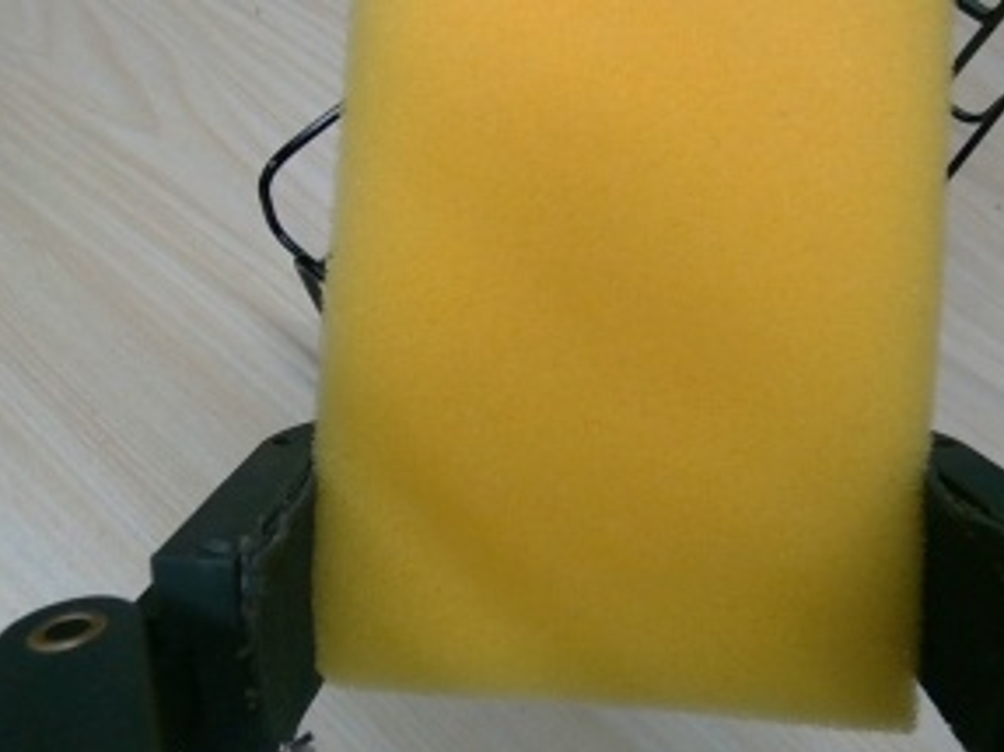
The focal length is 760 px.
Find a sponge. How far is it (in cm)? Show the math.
Position in the image: (627, 327)
Endpoints: (327, 328), (931, 366)
Size in pixels = √((931 - 327)² + (366 - 328)²) = 605 px
True size ≈ 6.6 cm
Depth = focal length × true size / size in pixels = 760 × 6.6 / 605 = 8.3 cm
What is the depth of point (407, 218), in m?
0.08
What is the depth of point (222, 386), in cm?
24.7
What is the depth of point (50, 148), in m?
0.28
